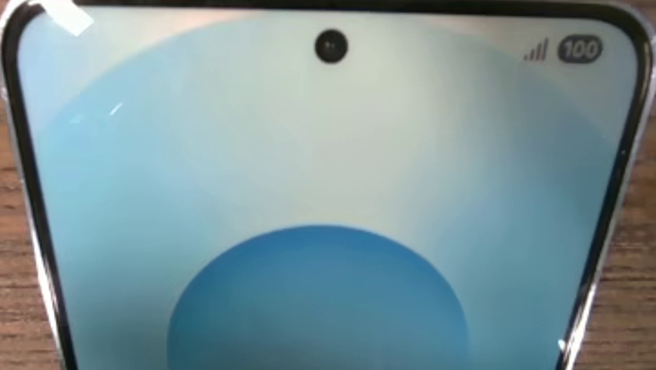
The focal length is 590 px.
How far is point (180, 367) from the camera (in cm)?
7.4
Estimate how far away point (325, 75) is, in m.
0.060
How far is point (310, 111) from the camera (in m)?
0.061
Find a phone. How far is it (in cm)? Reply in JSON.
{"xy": [325, 162], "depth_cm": 6.3}
